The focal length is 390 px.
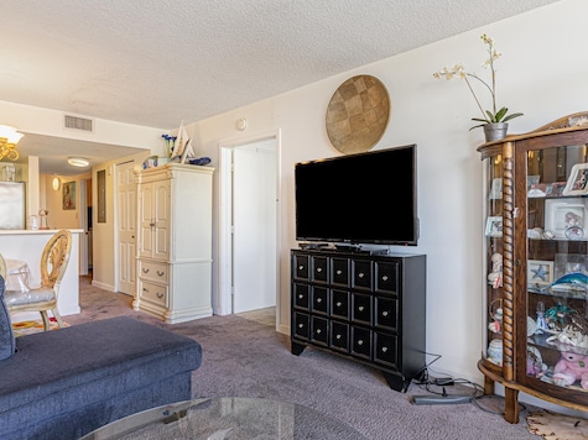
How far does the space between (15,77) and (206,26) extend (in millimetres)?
2075

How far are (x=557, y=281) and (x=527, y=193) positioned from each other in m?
0.50

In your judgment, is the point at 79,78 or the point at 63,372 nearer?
the point at 63,372

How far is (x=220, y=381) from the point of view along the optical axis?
9.15 ft

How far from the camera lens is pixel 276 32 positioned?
2647 millimetres

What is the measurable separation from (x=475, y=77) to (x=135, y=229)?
15.6ft

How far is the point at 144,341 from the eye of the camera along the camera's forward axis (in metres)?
2.06

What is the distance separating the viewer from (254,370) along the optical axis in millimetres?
3011

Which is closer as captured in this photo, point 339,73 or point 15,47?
point 15,47

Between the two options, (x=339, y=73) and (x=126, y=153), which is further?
(x=126, y=153)

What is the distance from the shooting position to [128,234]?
19.6ft

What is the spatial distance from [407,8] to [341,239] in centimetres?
170

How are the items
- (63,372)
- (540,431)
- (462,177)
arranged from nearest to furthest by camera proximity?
(63,372), (540,431), (462,177)

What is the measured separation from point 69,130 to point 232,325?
3.02 m

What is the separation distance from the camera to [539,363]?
216 cm

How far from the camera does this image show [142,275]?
5025 mm

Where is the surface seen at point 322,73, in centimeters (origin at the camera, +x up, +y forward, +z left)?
(131, 343, -25)

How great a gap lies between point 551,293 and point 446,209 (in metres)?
0.87

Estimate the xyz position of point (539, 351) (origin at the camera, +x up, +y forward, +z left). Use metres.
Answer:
(-0.72, 2.18, -1.34)

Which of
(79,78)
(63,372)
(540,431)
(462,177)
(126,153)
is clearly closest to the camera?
(63,372)

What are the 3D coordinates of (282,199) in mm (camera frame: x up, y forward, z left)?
(212, 3966, 117)

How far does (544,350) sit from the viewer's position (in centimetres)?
217

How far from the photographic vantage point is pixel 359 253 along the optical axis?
9.57 ft
